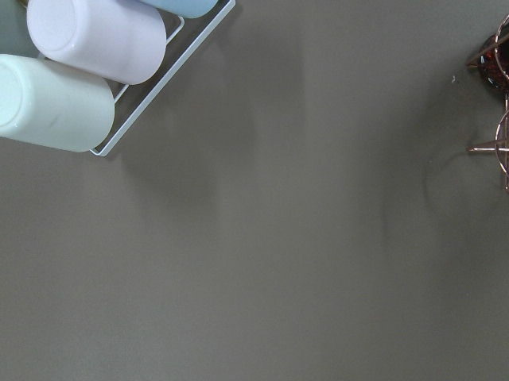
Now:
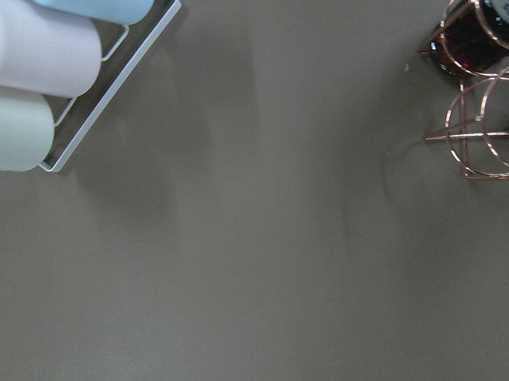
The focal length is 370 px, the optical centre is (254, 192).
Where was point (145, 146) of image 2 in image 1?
[191, 137]
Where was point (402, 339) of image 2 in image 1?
[430, 345]
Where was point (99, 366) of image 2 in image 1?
[130, 349]
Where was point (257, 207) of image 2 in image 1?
[297, 205]
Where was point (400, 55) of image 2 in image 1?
[448, 66]
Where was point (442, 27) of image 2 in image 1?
[496, 42]
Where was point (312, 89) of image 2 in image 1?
[360, 93]
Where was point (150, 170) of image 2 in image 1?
[195, 161]
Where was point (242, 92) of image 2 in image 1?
[290, 91]
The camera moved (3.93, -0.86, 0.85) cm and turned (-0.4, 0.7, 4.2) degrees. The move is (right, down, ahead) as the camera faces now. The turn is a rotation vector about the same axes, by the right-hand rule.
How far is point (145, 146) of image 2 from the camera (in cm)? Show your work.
In image 1: (191, 137)
Lens distortion: small
Corrected for the turn = (191, 137) rotated by (0.4, -0.7, -4.2) degrees = (182, 139)
Disparity in x = 182 - 145 = 37 px
Pixels from centre = 182 - 254 = -72 px
Depth = (focal length · move right - pixels from centre · move ahead) / disparity = (370 · 3.93 - (-72) · 0.85) / 37 = (1454.1 - (-61.2)) / 37 = 1515.3 / 37 = 41.0 cm
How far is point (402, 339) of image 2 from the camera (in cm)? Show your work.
In image 1: (430, 345)
Lens distortion: small
Corrected for the turn = (430, 345) rotated by (0.4, -0.7, -4.2) degrees = (435, 328)
Disparity in x = 435 - 402 = 33 px
Pixels from centre = 435 - 254 = 181 px
Depth = (focal length · move right - pixels from centre · move ahead) / disparity = (370 · 3.93 - 181 · 0.85) / 33 = (1454.1 - 153.85) / 33 = 1300.25 / 33 = 39.4 cm
